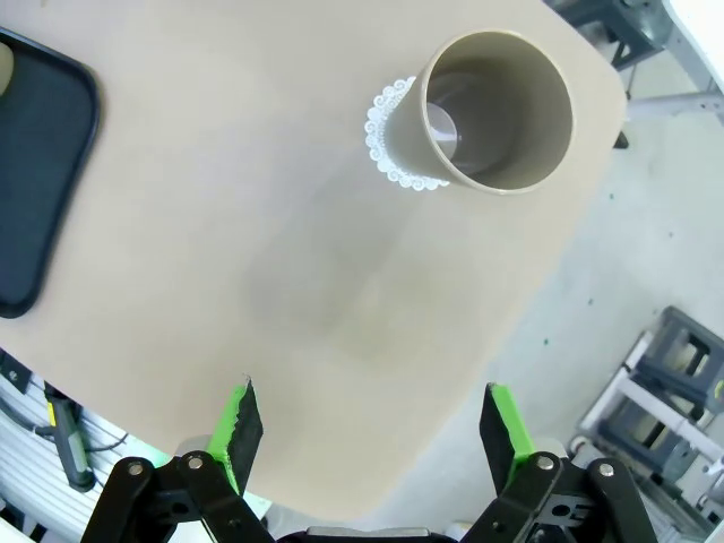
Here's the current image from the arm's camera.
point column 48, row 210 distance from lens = 11.6 inches.
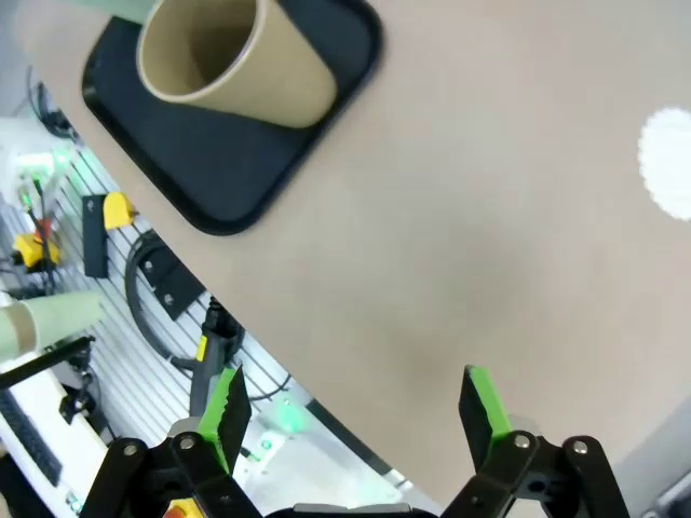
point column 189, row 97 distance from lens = 6.9 inches.
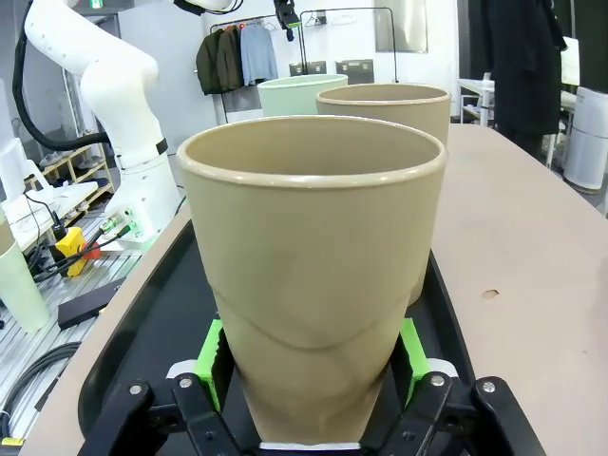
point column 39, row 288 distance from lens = 22.6 inches.
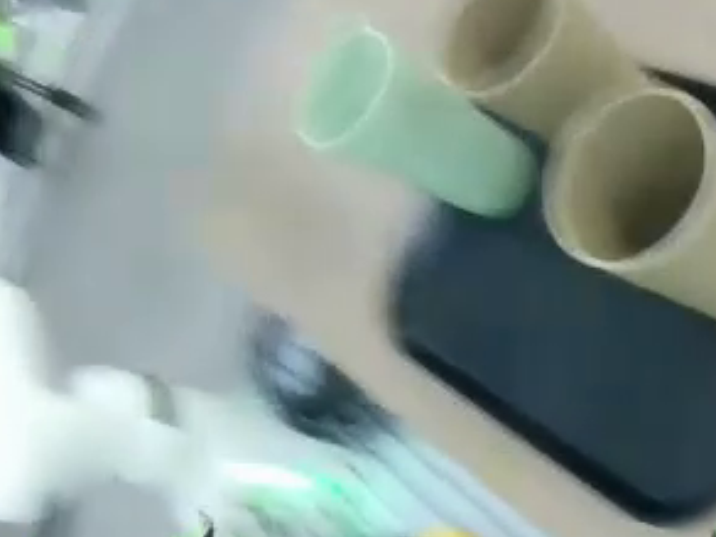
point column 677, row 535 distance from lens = 18.6 inches.
